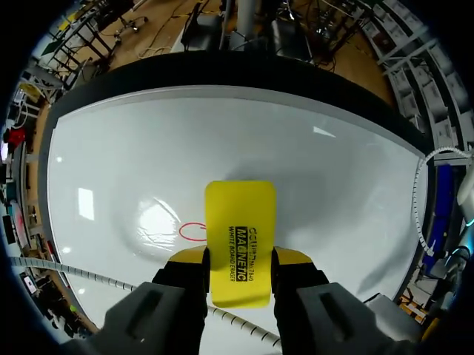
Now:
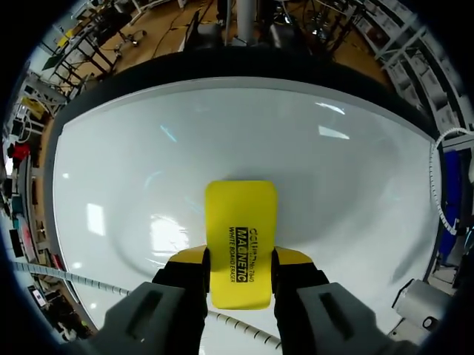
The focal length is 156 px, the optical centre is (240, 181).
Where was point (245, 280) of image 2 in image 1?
moved
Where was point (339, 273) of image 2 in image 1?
hidden
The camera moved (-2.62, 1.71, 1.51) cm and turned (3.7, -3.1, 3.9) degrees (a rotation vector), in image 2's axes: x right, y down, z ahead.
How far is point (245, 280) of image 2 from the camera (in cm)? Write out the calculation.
Match in image 1: it moved, so can't triangulate
Depth by eye ≈ 9.1 cm
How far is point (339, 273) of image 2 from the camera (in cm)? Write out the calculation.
Match in image 1: hidden, so can't triangulate
Depth by eye ≈ 12.3 cm
